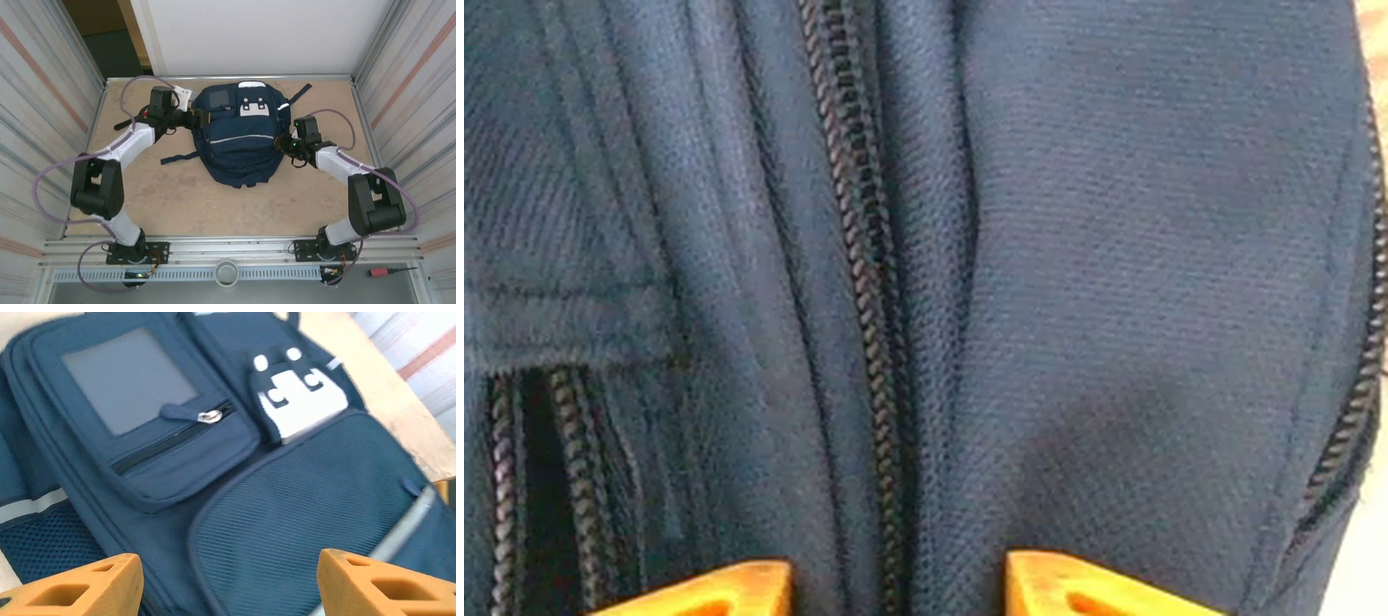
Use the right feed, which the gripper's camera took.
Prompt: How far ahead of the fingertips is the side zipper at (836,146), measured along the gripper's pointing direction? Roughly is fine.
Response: 0.02 metres

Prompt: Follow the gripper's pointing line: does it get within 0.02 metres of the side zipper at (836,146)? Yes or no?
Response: No

